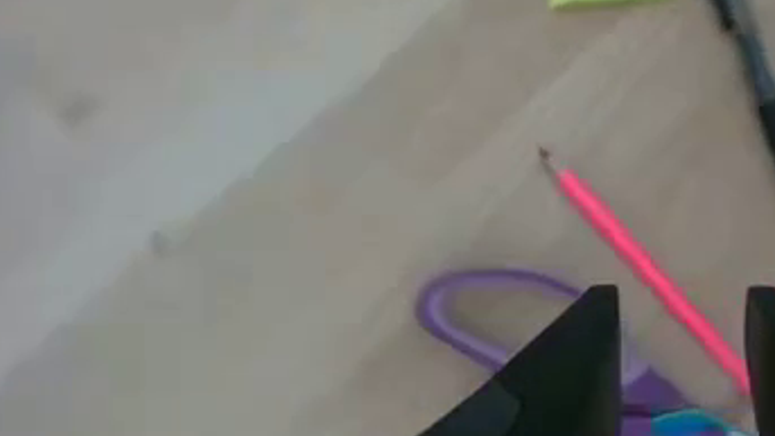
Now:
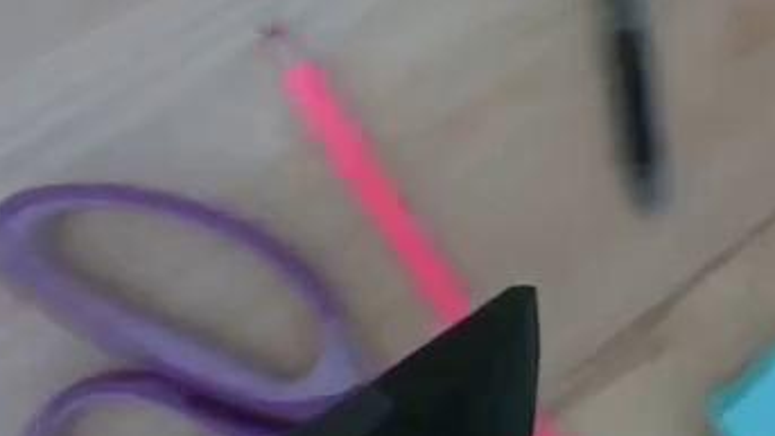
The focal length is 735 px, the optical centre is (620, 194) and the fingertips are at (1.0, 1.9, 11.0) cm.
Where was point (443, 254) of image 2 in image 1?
[676, 282]
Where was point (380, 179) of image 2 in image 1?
[627, 238]
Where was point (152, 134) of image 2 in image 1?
[491, 231]
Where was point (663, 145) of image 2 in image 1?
out of view
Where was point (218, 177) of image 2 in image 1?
[534, 251]
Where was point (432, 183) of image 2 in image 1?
[663, 236]
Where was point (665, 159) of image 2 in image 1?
out of view
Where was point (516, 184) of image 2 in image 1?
[715, 223]
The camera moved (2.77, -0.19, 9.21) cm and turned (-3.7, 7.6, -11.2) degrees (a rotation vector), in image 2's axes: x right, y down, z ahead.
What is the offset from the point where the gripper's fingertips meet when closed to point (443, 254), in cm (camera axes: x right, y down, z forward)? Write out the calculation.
In image 1: (676, 282)
Lens distortion: small
Without the rotation = (676, 282) rotated by (3.7, -7.6, 11.2) degrees = (565, 234)
Disparity in x = 565 - 443 = 122 px
Pixels from centre = 565 - 620 = -55 px
Depth = (focal length * move right - pixels from centre * move ahead) / disparity = (735 * 2.77 - (-55) * 9.21) / 122 = (2035.95 - (-506.55)) / 122 = 2542.5 / 122 = 20.8 cm
Right of the camera = (x - centre x) * depth / focal length = (443 - 620) * 20.8 / 735 = -5.0 cm
Down from the camera = (y - centre y) * depth / focal length = (254 - 194) * 20.8 / 735 = 1.7 cm
From the fingertips = (right, down, depth) - fingertips = (-5.0, 1.7, 20.8) - (1.0, 1.9, 11.0) = (-6.0, -0.2, 9.8) cm
Between the fingers? no
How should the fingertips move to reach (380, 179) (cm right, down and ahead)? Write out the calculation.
In image 1: (627, 238)
Lens distortion: small
Without the rotation = (627, 238) rotated by (3.7, -7.6, 11.2) degrees = (526, 182)
Disparity in x = 526 - 380 = 146 px
Pixels from centre = 526 - 620 = -94 px
Depth = (focal length * move right - pixels from centre * move ahead) / disparity = (735 * 2.77 - (-94) * 9.21) / 146 = (2035.95 - (-865.74)) / 146 = 2901.69 / 146 = 19.9 cm
Right of the camera = (x - centre x) * depth / focal length = (380 - 620) * 19.9 / 735 = -6.5 cm
Down from the camera = (y - centre y) * depth / focal length = (179 - 194) * 19.9 / 735 = -0.4 cm
From the fingertips = (right, down, depth) - fingertips = (-6.5, -0.4, 19.9) - (1.0, 1.9, 11.0) = (-7.5, -2.3, 8.9) cm
Between the fingers? no
